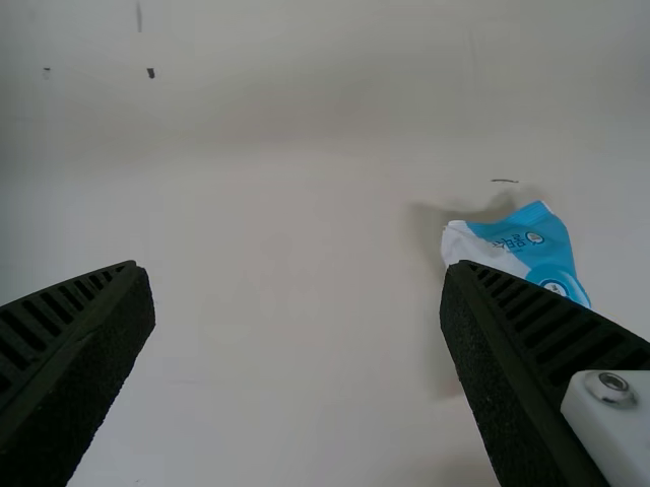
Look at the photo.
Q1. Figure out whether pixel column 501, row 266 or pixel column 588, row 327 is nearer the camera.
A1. pixel column 588, row 327

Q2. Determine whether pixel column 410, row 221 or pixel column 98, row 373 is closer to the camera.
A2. pixel column 98, row 373

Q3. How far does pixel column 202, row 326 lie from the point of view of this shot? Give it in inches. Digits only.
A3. 9.8

